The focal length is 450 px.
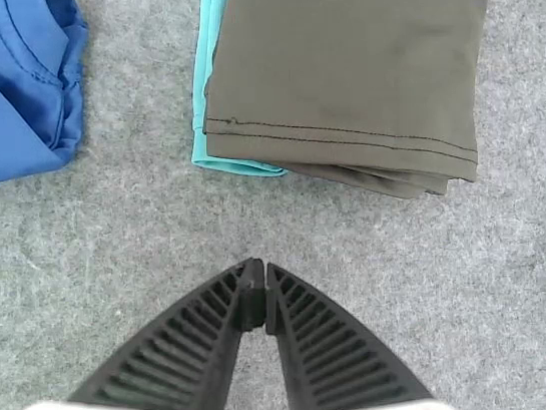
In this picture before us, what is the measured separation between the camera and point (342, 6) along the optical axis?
24.1cm

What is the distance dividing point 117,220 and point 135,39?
102 mm

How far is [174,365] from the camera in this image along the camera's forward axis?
0.293 ft

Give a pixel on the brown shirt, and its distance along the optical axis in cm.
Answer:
(349, 58), 23.7 cm

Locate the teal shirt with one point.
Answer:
[208, 58]

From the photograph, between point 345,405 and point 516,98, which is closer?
point 345,405

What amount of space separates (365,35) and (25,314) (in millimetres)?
229

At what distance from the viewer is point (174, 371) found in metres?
0.09

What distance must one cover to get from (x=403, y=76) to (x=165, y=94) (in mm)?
133

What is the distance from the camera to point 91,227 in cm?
24.8

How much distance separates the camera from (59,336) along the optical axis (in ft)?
0.79

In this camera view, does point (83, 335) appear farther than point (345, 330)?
Yes

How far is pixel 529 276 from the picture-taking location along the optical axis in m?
0.30

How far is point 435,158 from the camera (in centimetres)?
23.8

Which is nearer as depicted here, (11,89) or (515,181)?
(11,89)

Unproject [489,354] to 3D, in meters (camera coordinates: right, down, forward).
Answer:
(0.141, 0.097, 0.289)

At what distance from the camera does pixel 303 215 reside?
0.27m

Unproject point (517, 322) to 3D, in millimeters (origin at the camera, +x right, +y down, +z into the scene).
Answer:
(163, 78, 295)

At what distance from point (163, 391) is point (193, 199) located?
0.18 metres
